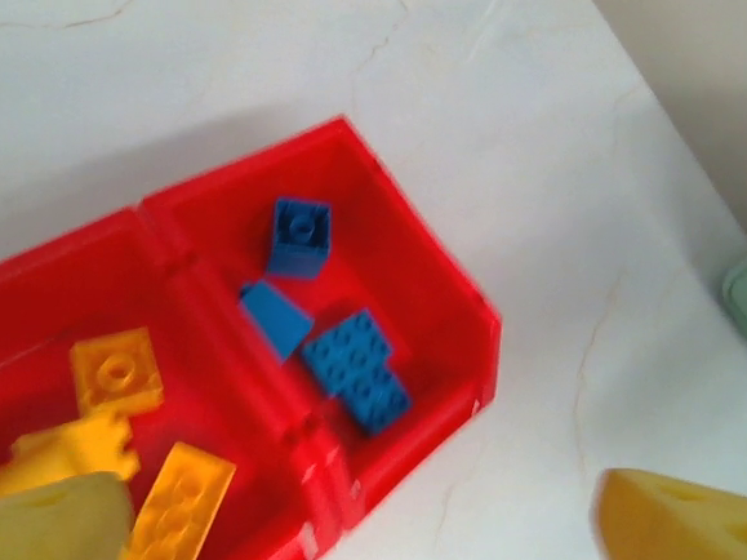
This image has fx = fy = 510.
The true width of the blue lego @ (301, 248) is 3.3 centimeters.
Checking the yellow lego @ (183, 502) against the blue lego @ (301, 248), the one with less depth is the yellow lego.
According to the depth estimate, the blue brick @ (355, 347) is 29.4 centimeters from the camera.
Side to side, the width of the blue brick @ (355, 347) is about 3.0 centimeters.
